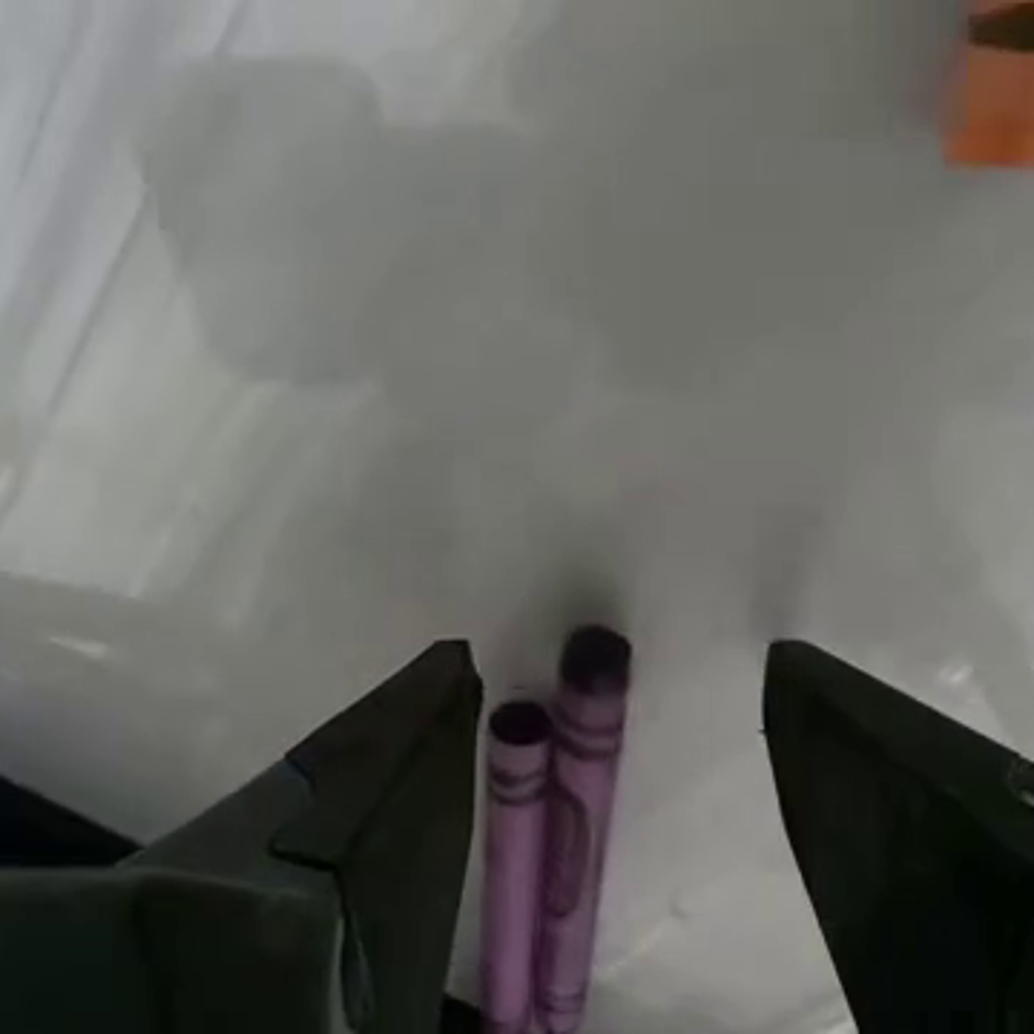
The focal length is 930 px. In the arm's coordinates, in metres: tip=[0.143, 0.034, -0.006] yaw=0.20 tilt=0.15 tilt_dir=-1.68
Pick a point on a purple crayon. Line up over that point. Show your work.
Purple crayon: at (593, 664)
Spot straight below the gripper: (621, 684)
Offset right in the image: about -0.003 m
Offset up in the image: about 0.006 m
Image right, in the arm's axes = (cos(yaw), sin(yaw)) = (cos(0.20), sin(0.20)) = (0.980, 0.199)
Image up, in the arm's axes = (-sin(yaw), cos(yaw)) = (-0.199, 0.980)
Move = offset right * image right + offset up * image up = -0.003 * (0.980, 0.199) + 0.006 * (-0.199, 0.980) = (-0.004, 0.005) m
Goal = tip + move = (0.143, 0.034) + (-0.004, 0.005) = (0.139, 0.039) m
Length of the move = sqrt((-0.004)^2 + 0.005^2) = 0.006 m
Lined up to begin with (within 0.02 m)? 0.006 < 0.02, so yes
